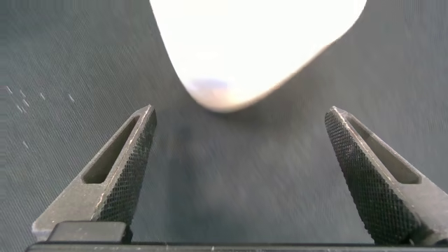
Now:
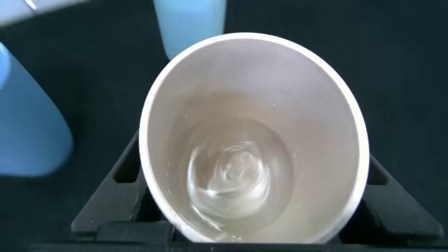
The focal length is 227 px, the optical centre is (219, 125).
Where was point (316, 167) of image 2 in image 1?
out of view
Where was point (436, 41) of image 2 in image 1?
out of view
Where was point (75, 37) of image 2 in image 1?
out of view
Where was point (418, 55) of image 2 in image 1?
out of view
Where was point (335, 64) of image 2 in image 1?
out of view
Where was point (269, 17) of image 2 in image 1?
out of view
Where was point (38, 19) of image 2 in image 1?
out of view
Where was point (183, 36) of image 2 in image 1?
out of view
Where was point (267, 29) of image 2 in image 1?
out of view
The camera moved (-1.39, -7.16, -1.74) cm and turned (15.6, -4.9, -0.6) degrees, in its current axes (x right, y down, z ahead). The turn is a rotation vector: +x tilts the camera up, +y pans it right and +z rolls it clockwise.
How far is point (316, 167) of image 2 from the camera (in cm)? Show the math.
Match in image 1: out of view, so can't triangulate
Depth ≈ 9.8 cm
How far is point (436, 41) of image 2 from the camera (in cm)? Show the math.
Match in image 1: out of view, so can't triangulate
Depth ≈ 32.0 cm
